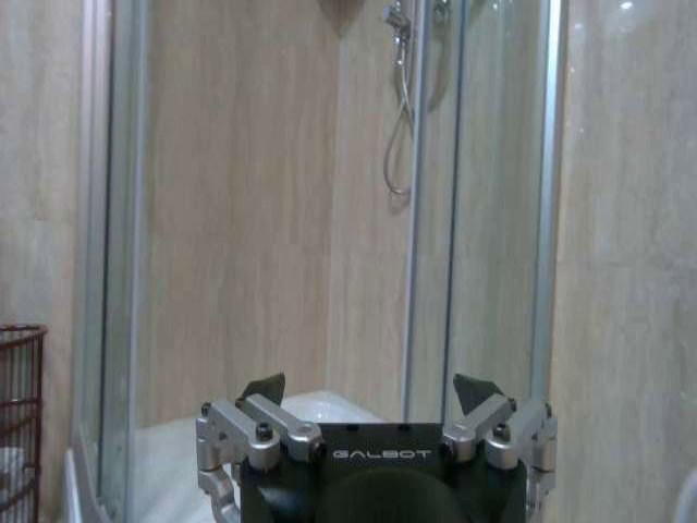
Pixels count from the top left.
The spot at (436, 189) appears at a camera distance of 1.09 m.
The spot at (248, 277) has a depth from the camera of 1.24 m.
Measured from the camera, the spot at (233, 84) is 1.18 m away.
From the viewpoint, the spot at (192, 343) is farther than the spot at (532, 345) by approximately 0.29 m.
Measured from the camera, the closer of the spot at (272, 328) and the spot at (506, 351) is the spot at (506, 351).
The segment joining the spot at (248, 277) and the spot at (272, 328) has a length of 0.17 m.
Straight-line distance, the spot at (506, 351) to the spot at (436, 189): 0.42 m.
